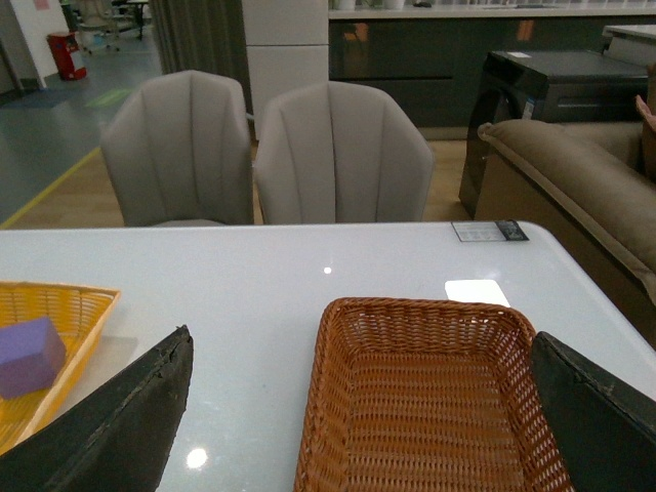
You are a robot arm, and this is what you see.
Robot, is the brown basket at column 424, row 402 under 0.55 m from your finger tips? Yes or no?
Yes
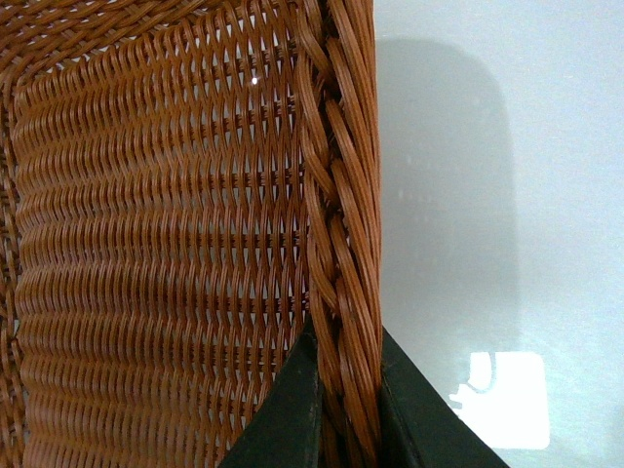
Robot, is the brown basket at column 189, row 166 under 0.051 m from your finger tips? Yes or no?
No
